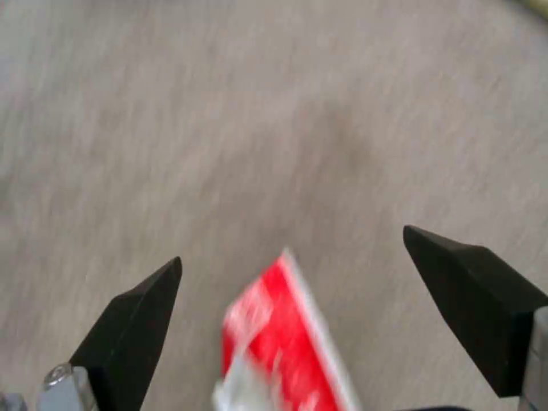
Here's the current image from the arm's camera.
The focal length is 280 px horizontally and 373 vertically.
**What's the range from the camera to the surface at (436, 325)? Round it.**
24cm

**Quick check: how far is the surface at (443, 216) from the surface at (133, 93)? Round it.**
31cm

**Camera-to-surface at (251, 80) range? Round it.**
29cm

**How far back from the lens is the surface at (504, 335)? Round it.**
7cm

